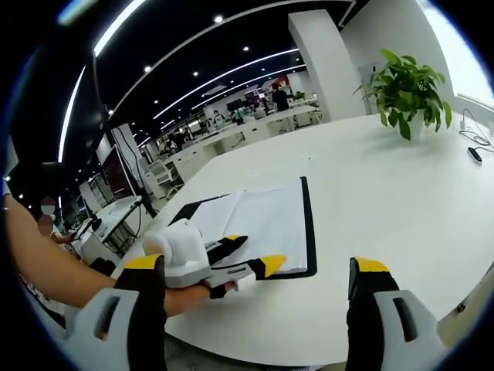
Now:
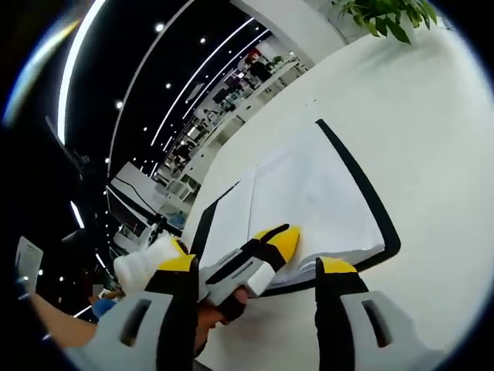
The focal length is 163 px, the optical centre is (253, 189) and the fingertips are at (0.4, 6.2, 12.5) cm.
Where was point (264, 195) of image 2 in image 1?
[242, 214]
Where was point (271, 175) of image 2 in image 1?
[252, 202]
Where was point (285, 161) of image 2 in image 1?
[266, 197]
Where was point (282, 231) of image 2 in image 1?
[245, 240]
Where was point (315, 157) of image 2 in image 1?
[288, 204]
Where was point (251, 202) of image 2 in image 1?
[230, 216]
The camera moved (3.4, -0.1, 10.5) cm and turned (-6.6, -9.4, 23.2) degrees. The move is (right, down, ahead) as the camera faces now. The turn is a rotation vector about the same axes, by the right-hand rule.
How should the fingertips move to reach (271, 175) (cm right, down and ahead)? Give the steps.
Same point in image 1: (252, 202)
Lens distortion: small
Corrected for the turn = (252, 202) rotated by (6.6, 9.4, -23.2) degrees = (280, 178)
Shift in x = 280 - 271 = 9 px, too small to triangulate
Depth ≈ 32.9 cm
Right of the camera ≈ 3.6 cm
Down from the camera ≈ -3.0 cm
Offset = (right, down, depth) - fingertips = (3.6, -3.0, 32.9) - (0.4, 6.2, 12.5) = (3.2, -9.2, 20.4) cm
Would the fingertips close on that exact spot? no
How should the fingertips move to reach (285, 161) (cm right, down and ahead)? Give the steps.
Same point in image 1: (266, 197)
Lens distortion: small
Corrected for the turn = (266, 197) rotated by (6.6, 9.4, -23.2) degrees = (291, 167)
Shift in x = 291 - 285 = 6 px, too small to triangulate
Depth ≈ 31.7 cm
Right of the camera ≈ 6.4 cm
Down from the camera ≈ -5.7 cm
Offset = (right, down, depth) - fingertips = (6.4, -5.7, 31.7) - (0.4, 6.2, 12.5) = (6.0, -11.9, 19.2) cm
Would the fingertips close on that exact spot? no
